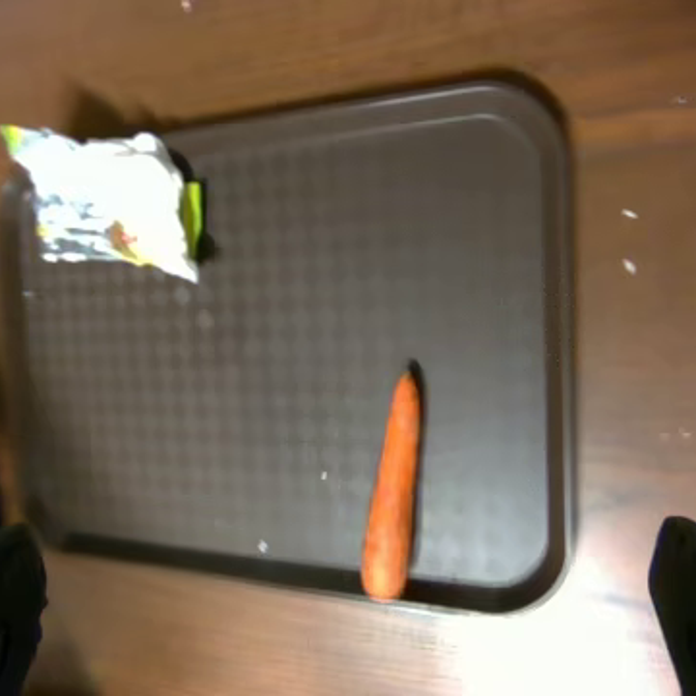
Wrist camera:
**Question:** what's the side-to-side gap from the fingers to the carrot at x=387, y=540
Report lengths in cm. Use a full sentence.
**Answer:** To line the gripper up with the carrot at x=387, y=540, it needs to move 3.0 cm right.

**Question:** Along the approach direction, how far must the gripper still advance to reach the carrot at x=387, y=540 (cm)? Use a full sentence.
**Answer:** The forward offset of the carrot at x=387, y=540 from the gripper's fingertips along the tool axis is 20.9 cm.

